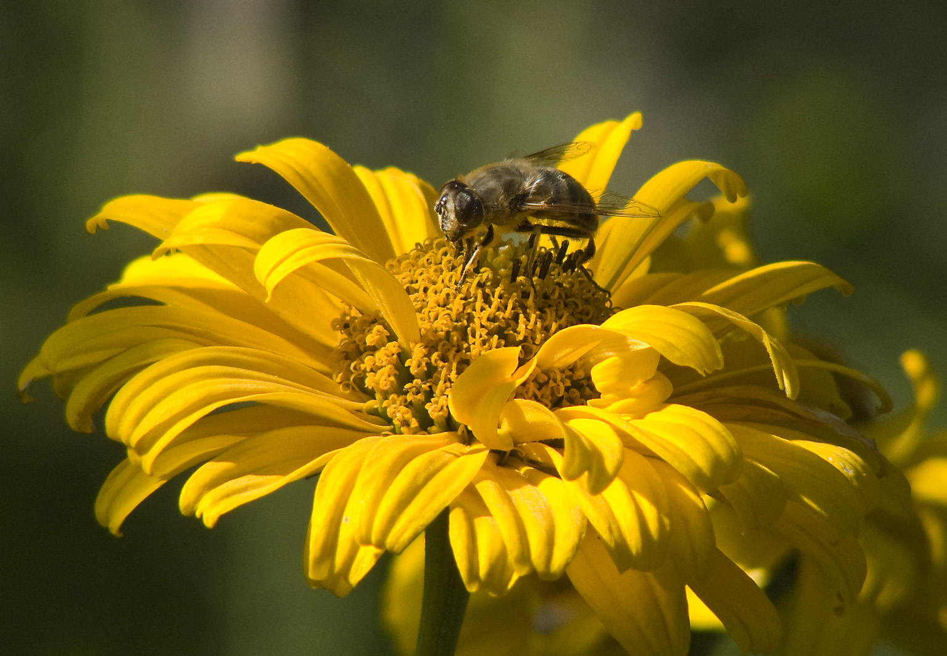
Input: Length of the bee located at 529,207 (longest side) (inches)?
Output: 0.6 inches
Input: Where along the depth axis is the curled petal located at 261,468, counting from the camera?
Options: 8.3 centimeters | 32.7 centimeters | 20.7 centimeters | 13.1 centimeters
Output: 8.3 centimeters
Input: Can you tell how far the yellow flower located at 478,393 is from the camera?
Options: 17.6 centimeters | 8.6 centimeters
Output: 8.6 centimeters
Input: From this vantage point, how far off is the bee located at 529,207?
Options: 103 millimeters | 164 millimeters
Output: 103 millimeters
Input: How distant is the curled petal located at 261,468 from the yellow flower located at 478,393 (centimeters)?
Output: 1.3 centimeters
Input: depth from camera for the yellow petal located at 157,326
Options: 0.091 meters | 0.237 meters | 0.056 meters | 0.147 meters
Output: 0.091 meters
